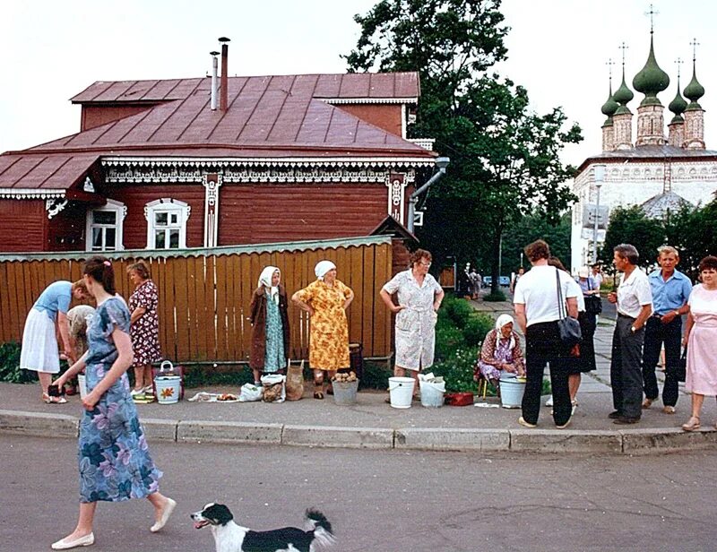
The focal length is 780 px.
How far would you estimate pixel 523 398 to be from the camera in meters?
8.20

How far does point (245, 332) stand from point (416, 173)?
7.87 metres

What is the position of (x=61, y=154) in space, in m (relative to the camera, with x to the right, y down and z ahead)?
(-6.88, -2.81, 17.95)

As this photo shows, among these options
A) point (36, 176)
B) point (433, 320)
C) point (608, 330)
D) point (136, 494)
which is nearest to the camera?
point (136, 494)

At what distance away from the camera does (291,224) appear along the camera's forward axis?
17703 millimetres

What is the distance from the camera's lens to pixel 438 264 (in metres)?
37.9

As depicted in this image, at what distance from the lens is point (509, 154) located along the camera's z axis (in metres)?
36.3

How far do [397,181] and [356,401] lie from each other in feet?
28.8

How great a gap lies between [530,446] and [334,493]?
253 centimetres

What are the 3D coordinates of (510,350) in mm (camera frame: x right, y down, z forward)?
(1905, 938, 9727)

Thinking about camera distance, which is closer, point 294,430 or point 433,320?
point 294,430

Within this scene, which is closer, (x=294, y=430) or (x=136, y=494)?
(x=136, y=494)

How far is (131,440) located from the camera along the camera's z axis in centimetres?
498

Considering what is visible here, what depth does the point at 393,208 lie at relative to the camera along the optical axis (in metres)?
17.6

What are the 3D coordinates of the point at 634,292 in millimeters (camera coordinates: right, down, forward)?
(2969, 178, 8328)

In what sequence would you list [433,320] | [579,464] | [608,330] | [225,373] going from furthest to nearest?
[608,330]
[225,373]
[433,320]
[579,464]

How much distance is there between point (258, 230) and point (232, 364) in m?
6.64

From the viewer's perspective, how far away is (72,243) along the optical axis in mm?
17281

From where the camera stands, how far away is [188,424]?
320 inches

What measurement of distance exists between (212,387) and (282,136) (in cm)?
888

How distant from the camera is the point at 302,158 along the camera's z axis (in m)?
17.0

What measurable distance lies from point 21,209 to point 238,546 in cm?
1363
